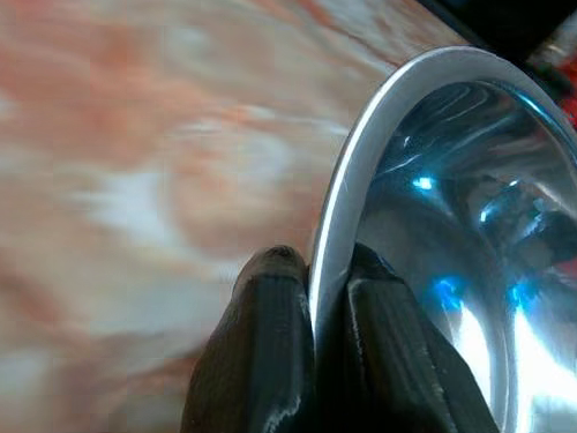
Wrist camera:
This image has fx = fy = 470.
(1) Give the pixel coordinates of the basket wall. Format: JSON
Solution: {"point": null}
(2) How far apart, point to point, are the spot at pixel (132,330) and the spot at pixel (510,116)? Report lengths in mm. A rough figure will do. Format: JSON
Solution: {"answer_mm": 140}
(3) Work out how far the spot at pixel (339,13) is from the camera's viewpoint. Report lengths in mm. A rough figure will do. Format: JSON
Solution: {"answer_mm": 518}
